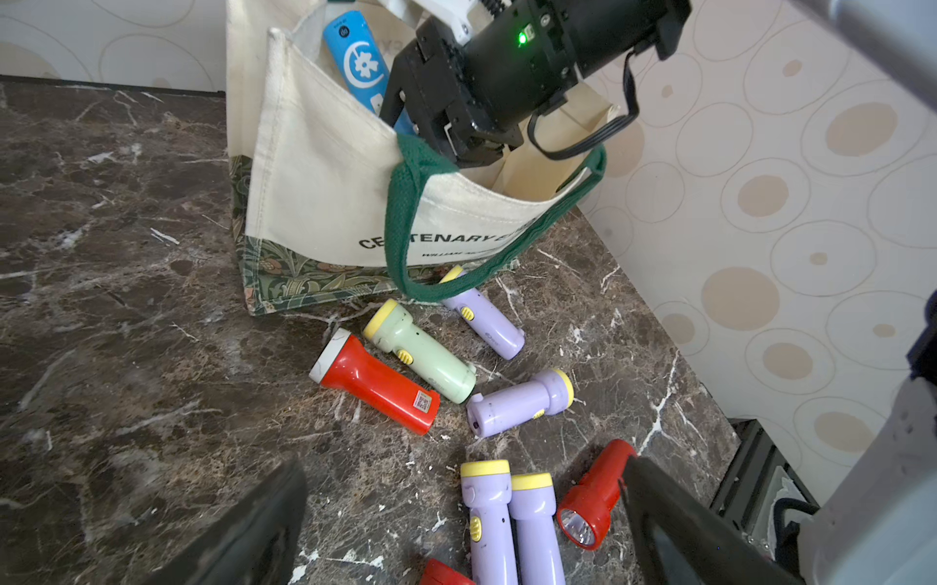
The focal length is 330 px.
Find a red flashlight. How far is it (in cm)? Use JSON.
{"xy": [346, 368], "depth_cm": 28.2}
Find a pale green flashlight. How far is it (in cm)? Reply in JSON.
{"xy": [392, 332], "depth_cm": 31.3}
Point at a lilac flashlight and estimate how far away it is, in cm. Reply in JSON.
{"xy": [522, 403], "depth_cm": 34.2}
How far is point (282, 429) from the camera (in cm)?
27.3
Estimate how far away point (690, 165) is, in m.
0.562
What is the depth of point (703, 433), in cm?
49.8
